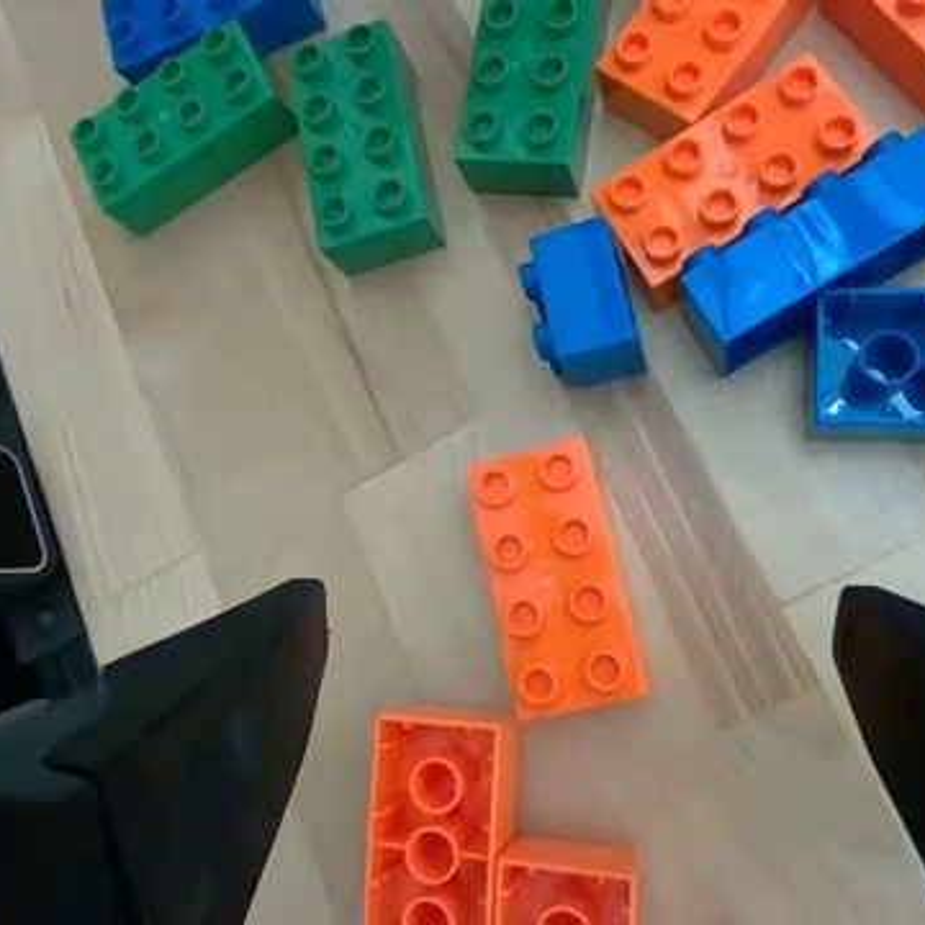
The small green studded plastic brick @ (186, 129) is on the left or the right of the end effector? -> left
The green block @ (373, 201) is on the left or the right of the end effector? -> left
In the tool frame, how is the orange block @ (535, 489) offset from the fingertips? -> left by 0.5 cm, down by 2.1 cm, forward by 9.3 cm
